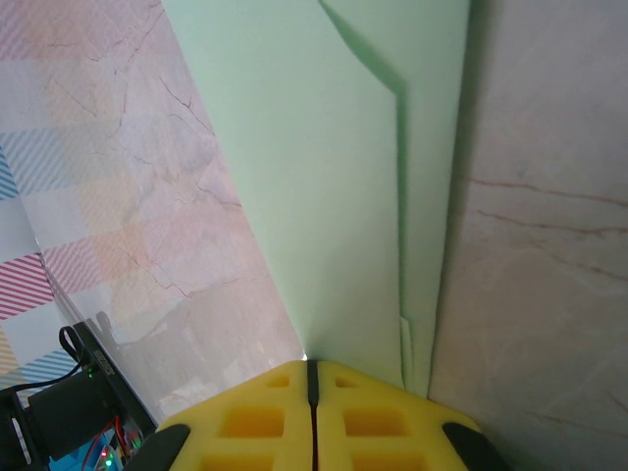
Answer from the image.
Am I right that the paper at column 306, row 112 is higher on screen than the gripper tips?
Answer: yes
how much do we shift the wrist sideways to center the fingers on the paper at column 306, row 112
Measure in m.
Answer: 0.002 left
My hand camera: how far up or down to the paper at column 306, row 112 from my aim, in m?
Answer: 0.062 up
